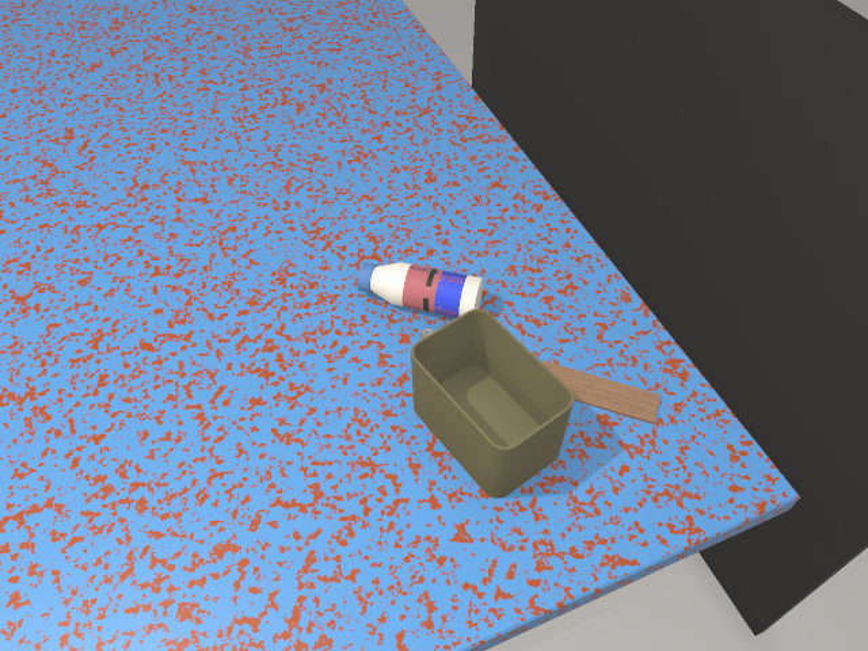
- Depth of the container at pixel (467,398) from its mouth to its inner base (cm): 8.4
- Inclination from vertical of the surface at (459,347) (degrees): 0
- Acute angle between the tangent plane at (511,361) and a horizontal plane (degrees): 90
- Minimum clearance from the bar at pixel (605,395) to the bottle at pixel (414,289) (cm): 8.1
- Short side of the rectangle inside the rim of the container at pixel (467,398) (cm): 7.9
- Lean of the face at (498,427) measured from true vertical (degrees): 90
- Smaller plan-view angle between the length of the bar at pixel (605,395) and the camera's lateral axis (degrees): 21
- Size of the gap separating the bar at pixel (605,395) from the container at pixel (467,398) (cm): 2.3
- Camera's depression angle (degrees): 51
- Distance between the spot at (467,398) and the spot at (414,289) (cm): 12.3
